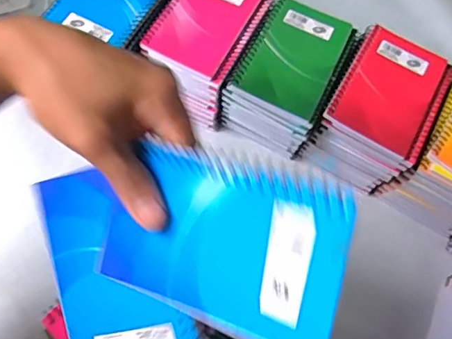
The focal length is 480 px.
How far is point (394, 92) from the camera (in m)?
0.462
